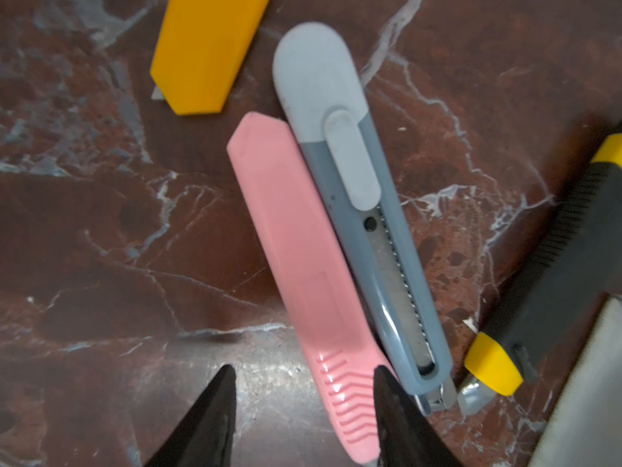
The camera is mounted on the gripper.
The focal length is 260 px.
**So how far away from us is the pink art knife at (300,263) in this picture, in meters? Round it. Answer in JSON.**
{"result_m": 0.10}

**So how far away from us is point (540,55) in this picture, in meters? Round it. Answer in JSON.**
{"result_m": 0.12}

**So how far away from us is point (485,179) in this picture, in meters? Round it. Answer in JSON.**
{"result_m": 0.12}

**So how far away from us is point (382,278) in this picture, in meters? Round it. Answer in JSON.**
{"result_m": 0.11}

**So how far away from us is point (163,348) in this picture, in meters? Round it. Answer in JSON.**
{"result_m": 0.10}

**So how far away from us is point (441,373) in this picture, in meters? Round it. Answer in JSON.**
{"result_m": 0.12}

